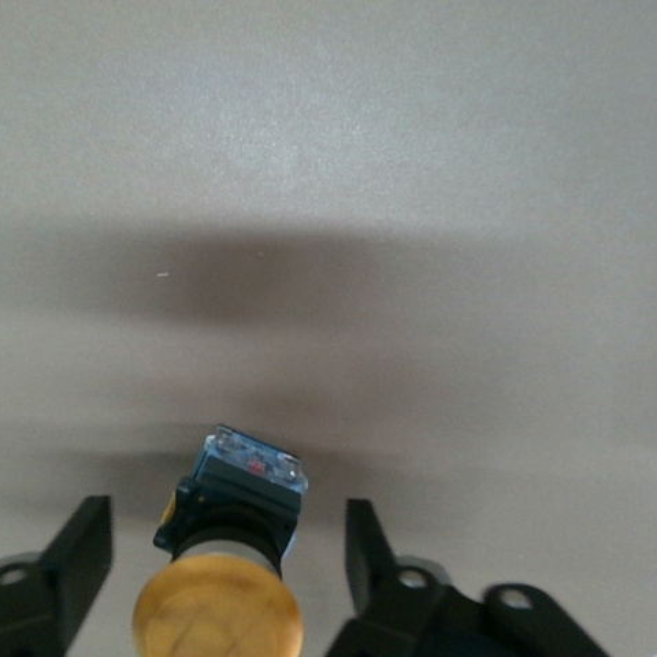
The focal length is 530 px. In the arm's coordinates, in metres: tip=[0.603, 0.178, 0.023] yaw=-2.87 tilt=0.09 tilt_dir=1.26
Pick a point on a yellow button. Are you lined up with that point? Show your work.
Yellow button: at (222, 575)
Spot straight below the gripper: (240, 480)
Gap right in the picture ~ 0.004 m
Gap up in the picture ~ 0.018 m (as if seen from straight overhead; perspective puts the point's pixel below the landing spot)
Picture right, in the arm's axes = (cos(yaw), sin(yaw)) = (cos(-2.87), sin(-2.87)) = (-0.963, -0.268)
Picture up, in the arm's axes = (-sin(yaw), cos(yaw)) = (0.268, -0.963)
Move = gap right * picture right + gap up * picture up = 0.004 * (-0.963, -0.268) + 0.018 * (0.268, -0.963) = (0.001, -0.018) m
New position = tip + move = (0.603, 0.178) + (0.001, -0.018) = (0.604, 0.160) m
Length of the move = sqrt(0.001**2 + (-0.018)**2) = 0.018 m
Lined up (within 0.02 m)? 0.018 < 0.02, so yes
